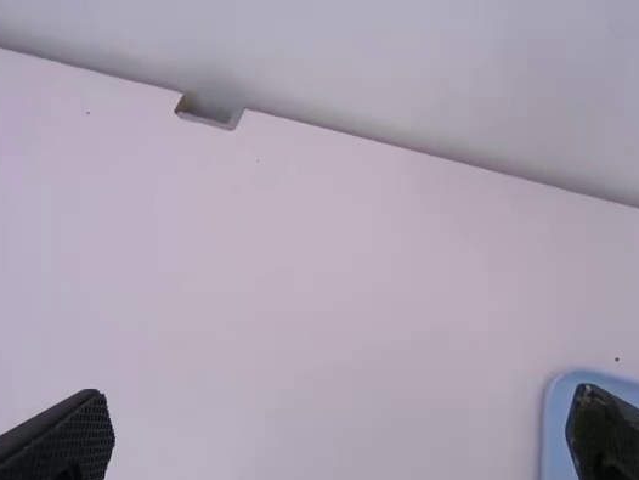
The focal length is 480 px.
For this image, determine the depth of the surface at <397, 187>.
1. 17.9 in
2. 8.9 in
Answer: 1. 17.9 in
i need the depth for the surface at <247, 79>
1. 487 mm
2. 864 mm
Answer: 1. 487 mm
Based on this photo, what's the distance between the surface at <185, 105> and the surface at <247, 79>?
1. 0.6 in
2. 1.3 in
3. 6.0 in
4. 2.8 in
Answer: 4. 2.8 in
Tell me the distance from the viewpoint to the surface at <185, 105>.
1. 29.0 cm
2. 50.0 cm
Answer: 2. 50.0 cm
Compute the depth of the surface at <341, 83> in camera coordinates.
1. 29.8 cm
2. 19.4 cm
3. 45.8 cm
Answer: 3. 45.8 cm
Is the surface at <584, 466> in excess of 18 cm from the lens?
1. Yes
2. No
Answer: 2. No
